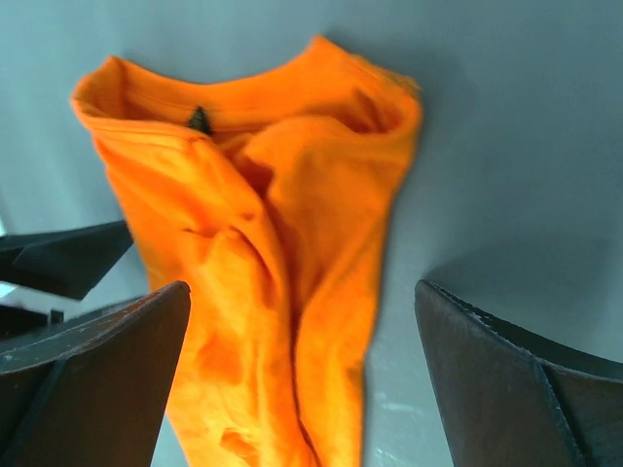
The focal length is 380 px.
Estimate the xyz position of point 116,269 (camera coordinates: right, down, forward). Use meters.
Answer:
(-0.162, 0.028, 0.315)

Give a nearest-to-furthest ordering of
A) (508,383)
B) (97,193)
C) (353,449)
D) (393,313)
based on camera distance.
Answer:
(508,383), (393,313), (353,449), (97,193)

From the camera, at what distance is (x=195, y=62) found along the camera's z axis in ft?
0.60

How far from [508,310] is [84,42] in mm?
275

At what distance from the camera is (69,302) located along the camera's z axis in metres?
0.39

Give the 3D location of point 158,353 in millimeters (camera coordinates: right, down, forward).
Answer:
(-47, 36, 117)

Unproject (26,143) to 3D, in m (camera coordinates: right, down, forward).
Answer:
(-0.259, -0.085, 0.342)

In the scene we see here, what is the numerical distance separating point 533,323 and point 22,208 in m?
0.48

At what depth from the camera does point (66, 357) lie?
7.5 cm

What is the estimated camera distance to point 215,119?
18.0 cm

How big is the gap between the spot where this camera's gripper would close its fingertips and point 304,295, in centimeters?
1.2

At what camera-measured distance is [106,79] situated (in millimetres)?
200

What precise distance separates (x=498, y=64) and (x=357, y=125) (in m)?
0.05

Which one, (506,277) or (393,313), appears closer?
(506,277)

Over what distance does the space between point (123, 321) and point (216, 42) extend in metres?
0.13

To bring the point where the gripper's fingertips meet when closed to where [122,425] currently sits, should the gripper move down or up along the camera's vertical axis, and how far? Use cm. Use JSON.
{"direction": "down", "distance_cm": 2.7}

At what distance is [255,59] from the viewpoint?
0.527ft

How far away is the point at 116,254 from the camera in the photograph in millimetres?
259

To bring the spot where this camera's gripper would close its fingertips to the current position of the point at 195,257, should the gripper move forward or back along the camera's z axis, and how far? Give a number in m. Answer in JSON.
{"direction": "forward", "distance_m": 0.041}

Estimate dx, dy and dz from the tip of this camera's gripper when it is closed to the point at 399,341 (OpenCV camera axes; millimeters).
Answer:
(42, 26, 16)

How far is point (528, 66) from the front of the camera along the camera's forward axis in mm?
106

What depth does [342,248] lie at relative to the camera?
0.488 ft

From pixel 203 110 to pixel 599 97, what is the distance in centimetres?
15.4

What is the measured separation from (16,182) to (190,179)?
34.2cm

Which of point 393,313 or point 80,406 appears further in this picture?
point 393,313

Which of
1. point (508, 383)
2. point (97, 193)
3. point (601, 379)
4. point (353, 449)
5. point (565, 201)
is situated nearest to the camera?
point (601, 379)

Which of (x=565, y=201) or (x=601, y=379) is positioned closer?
(x=601, y=379)
